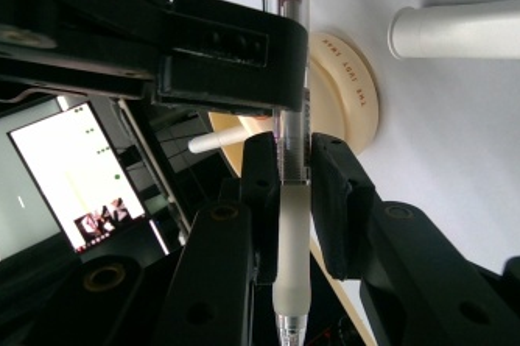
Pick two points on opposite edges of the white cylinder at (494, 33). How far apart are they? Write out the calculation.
Actual size ≈ 2.3 cm
Endpoints: (494, 2), (494, 58)
Size in pixels = 58 − 2 = 56 px
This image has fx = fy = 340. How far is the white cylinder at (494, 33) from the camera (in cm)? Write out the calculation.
Distance = focal length × actual size ÷ size in pixels = 340 × 2.3 ÷ 56 = 14.0 cm
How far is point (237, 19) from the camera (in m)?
0.085
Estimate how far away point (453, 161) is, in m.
0.211
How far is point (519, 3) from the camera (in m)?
0.132
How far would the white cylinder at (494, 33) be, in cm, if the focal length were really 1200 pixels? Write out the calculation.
Distance = focal length × actual size ÷ size in pixels = 1200 × 2.3 ÷ 56 = 49.3 cm
